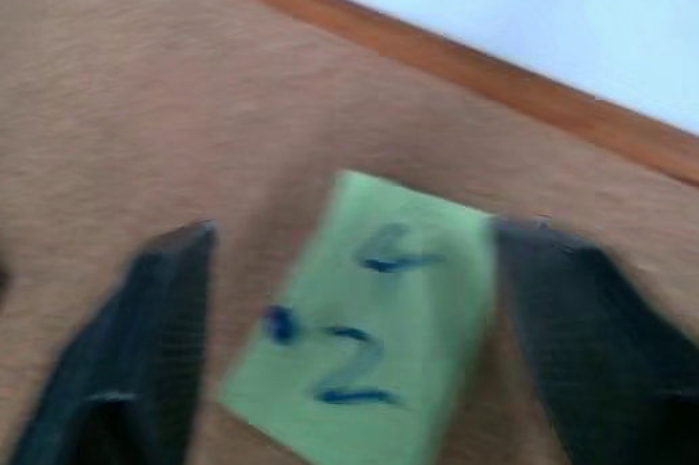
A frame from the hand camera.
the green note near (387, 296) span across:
5.4 centimeters
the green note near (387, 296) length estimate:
8.5 centimeters
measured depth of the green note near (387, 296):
15.1 centimeters
